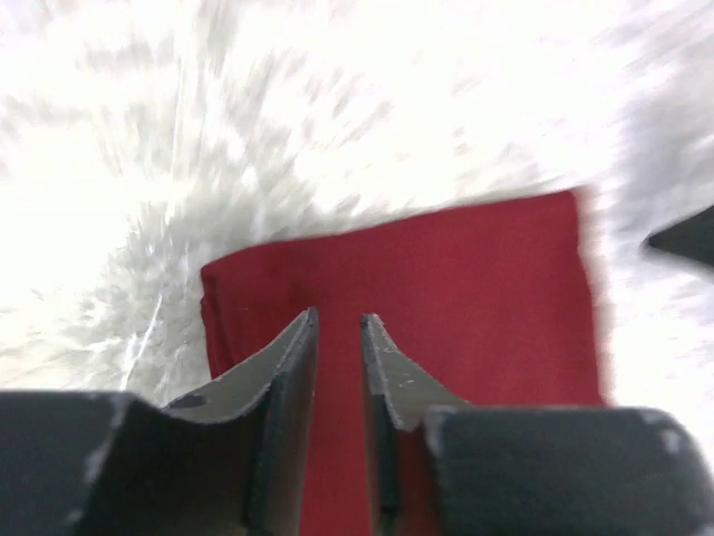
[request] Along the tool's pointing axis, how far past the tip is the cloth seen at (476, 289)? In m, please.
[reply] 0.11
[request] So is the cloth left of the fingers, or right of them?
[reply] right
